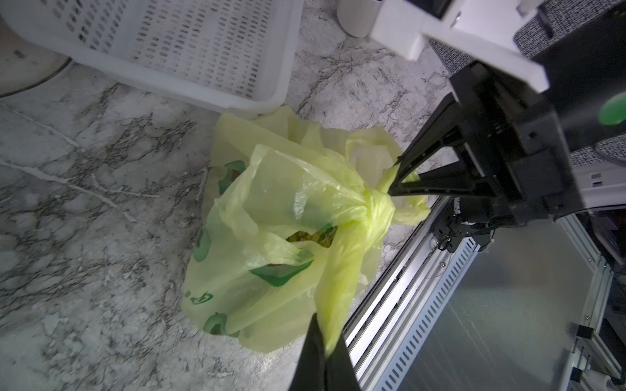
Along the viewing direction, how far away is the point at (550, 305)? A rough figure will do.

Close to 55cm.

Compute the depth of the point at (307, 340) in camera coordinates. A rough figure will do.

It's about 8cm away.

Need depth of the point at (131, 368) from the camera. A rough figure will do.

Its depth is about 26cm.

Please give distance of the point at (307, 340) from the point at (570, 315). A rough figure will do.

About 87cm.

